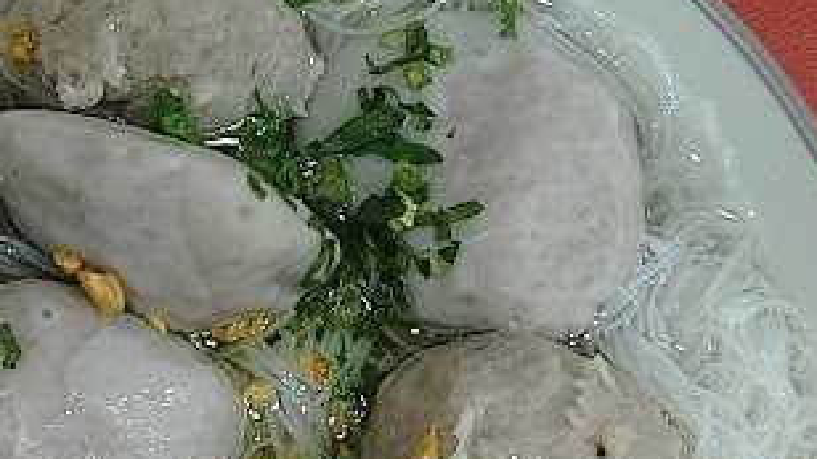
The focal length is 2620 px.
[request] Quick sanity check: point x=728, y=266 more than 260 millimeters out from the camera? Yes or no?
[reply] yes
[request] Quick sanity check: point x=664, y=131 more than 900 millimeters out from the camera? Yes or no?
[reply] no
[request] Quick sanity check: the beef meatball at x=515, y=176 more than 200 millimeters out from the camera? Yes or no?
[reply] yes
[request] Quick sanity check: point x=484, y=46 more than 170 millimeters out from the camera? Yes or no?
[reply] yes
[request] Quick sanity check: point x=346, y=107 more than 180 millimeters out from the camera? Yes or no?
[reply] yes
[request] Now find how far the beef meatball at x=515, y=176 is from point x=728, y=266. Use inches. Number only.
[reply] 1.4
